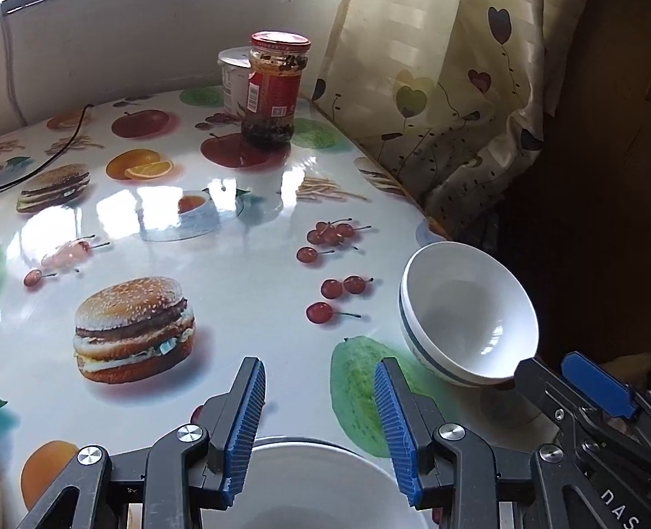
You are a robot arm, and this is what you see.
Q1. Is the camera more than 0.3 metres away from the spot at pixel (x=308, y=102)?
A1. Yep

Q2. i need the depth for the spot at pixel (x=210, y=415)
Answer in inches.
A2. Approximately 3.2 inches

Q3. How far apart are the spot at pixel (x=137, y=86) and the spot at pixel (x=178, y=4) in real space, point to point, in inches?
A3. Approximately 6.0 inches

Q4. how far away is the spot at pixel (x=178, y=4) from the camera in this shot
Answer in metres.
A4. Approximately 0.381 metres

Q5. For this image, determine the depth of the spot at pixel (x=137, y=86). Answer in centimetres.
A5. Approximately 44.6 centimetres

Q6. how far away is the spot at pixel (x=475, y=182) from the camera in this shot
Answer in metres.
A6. Approximately 0.528 metres

